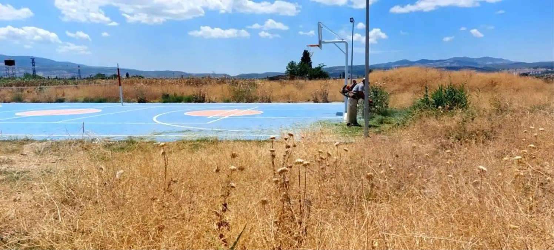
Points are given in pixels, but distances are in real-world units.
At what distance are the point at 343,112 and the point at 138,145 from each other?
29.5 ft

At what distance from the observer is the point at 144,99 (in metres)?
23.6

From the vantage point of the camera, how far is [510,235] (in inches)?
97.7

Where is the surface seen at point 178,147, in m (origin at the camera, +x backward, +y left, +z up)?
(-7.91, 2.05, -0.48)

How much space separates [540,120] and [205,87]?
2142 centimetres

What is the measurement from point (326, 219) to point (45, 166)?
519 cm

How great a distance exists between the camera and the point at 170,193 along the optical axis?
3.64m

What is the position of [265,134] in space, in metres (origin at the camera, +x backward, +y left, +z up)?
(-10.34, 0.32, -0.26)

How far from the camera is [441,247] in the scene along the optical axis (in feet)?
8.25

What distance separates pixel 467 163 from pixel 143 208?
3.68m

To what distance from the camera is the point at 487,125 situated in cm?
718

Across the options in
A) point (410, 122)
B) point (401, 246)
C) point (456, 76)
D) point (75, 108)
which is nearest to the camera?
point (401, 246)

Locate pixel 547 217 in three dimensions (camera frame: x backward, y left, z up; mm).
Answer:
(-2885, -2049, -704)

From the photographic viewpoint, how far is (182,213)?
10.7 feet

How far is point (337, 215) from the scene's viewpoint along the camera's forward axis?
3377mm

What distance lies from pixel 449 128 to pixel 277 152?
11.3 ft

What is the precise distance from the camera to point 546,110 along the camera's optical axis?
7934 mm

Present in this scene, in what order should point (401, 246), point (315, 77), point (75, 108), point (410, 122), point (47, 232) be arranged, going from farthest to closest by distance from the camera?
point (315, 77)
point (75, 108)
point (410, 122)
point (47, 232)
point (401, 246)

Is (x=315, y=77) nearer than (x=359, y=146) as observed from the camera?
No

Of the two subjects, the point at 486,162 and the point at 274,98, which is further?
the point at 274,98

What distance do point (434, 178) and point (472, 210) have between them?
1230mm

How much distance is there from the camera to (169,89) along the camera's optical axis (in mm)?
25984

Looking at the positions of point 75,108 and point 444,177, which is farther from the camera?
point 75,108
